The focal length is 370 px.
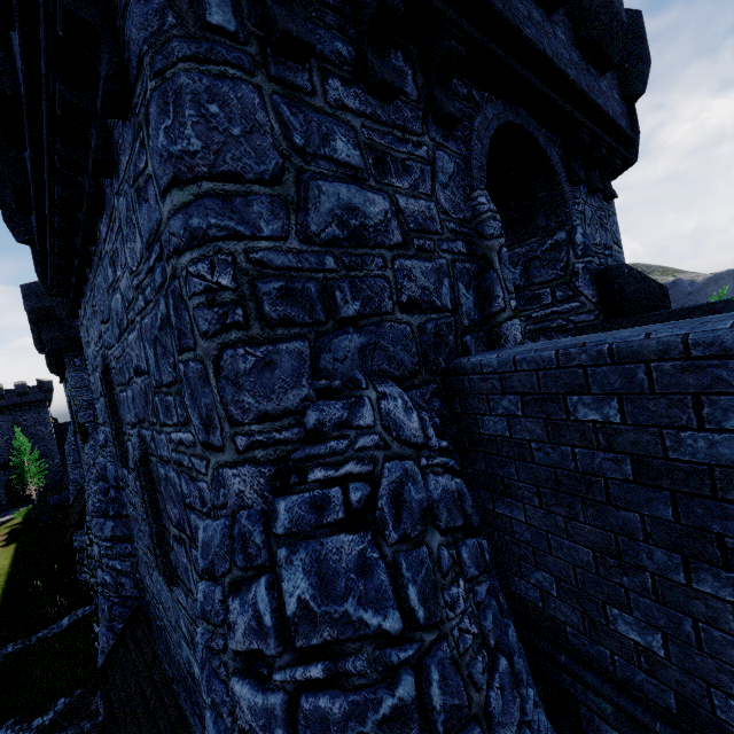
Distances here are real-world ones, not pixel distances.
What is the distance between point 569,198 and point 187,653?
930 centimetres

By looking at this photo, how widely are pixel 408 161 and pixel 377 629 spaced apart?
13.1 feet

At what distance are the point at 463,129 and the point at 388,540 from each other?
472 cm

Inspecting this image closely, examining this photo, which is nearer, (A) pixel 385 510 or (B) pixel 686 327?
(B) pixel 686 327

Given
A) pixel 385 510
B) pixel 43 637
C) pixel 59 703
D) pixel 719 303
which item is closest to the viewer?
pixel 385 510

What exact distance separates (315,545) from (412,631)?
76 centimetres

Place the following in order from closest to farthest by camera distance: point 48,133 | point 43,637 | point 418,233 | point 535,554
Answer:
point 535,554
point 418,233
point 48,133
point 43,637

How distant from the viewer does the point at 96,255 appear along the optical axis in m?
5.55

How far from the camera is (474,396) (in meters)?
3.43

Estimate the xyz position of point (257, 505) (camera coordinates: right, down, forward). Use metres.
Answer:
(-0.76, 0.96, 2.56)

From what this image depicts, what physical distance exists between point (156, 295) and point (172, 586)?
168 inches

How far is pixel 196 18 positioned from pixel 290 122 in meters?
0.82

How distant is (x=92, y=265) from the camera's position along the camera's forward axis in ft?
19.9

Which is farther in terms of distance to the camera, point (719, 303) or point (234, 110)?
point (719, 303)

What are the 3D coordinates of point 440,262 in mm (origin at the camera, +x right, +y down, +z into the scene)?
(787, -1117, 3906)

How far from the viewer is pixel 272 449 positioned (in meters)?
2.53

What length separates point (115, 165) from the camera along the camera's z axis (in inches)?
147

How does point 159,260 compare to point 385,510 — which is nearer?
point 385,510

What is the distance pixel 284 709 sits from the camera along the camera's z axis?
6.87 ft

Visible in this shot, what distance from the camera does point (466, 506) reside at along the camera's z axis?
3.10 meters

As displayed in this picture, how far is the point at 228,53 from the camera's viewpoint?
2.57 meters

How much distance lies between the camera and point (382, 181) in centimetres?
346

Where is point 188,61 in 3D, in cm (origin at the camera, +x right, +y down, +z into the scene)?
(-120, -206, 248)
